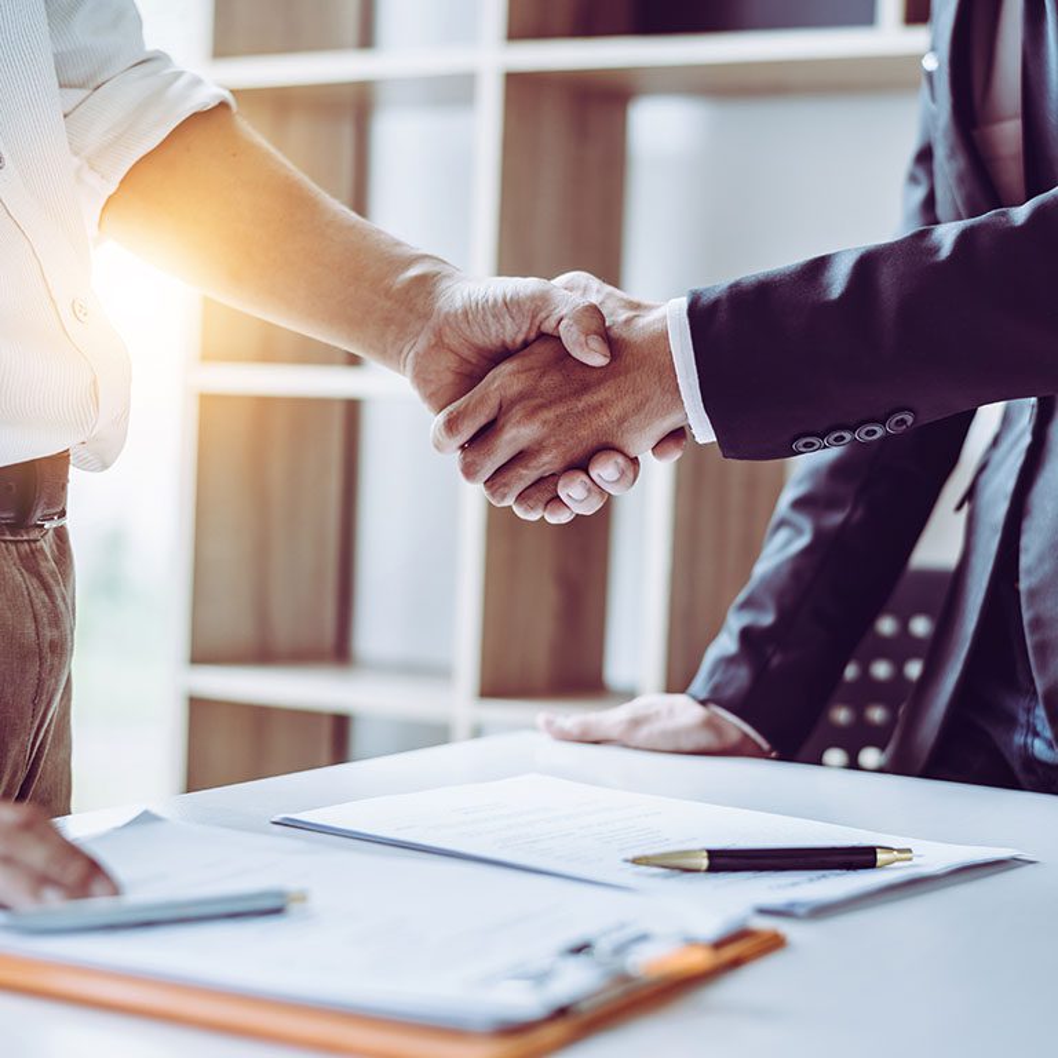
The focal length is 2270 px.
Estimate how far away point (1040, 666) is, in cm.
133.1
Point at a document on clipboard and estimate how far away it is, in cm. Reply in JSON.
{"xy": [626, 835], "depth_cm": 106.4}
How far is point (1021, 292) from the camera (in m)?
1.234
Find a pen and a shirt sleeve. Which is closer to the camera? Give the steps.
Pen: pixel (779, 858), depth ≈ 101.7 cm
Shirt sleeve: pixel (688, 371), depth ≈ 129.8 cm
Compare the depths: 101.7 < 129.8
Closer to the camera: pen
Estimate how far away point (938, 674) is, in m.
1.421
